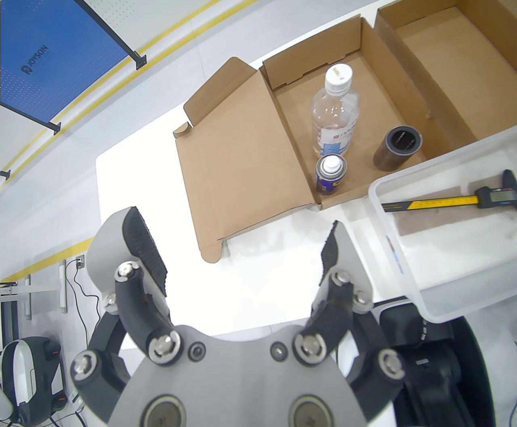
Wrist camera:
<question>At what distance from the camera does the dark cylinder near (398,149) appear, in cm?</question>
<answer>It's 30.6 centimeters away.</answer>
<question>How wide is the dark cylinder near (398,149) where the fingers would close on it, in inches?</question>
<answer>2.0 inches, roughly.</answer>
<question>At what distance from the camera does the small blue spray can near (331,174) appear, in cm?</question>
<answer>The camera is 28.4 centimeters from the small blue spray can near (331,174).</answer>
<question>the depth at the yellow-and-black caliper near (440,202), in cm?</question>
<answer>That's 30.5 centimeters.</answer>
